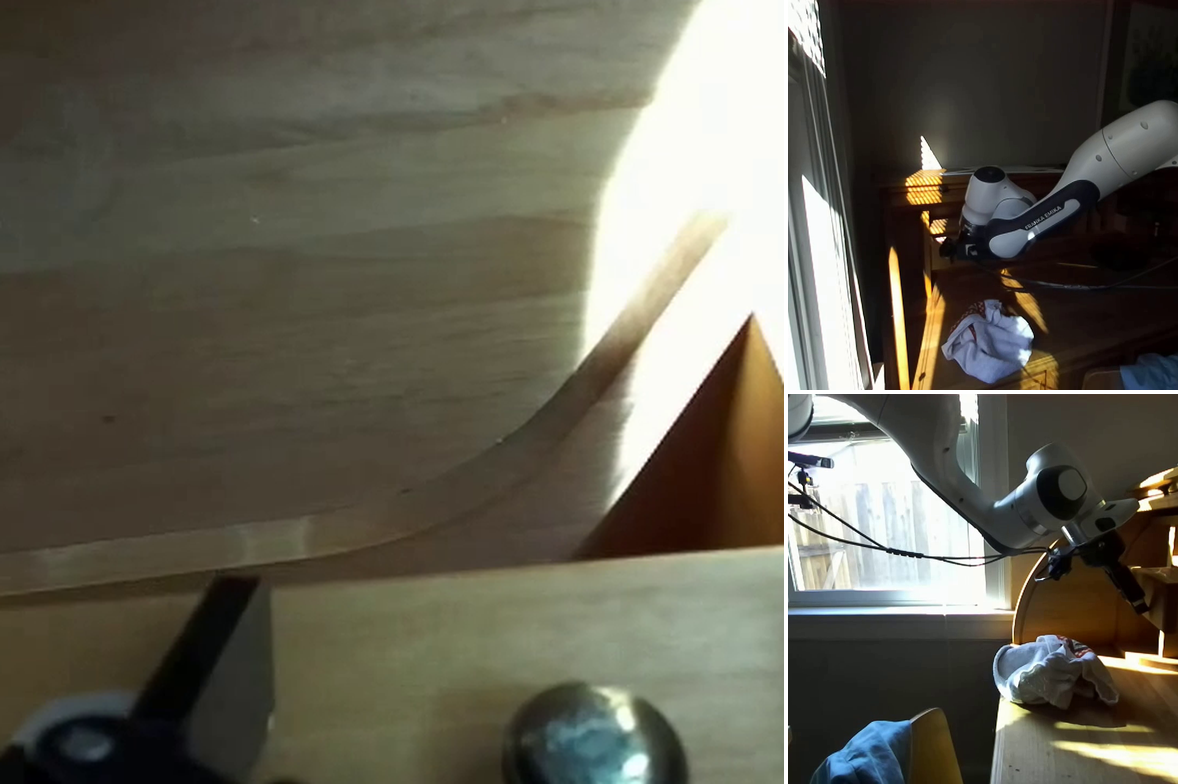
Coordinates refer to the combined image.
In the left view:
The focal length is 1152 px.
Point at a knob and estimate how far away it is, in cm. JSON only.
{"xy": [597, 765], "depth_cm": 13.2}
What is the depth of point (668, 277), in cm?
32.7
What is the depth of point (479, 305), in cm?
33.5
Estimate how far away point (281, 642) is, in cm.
15.0
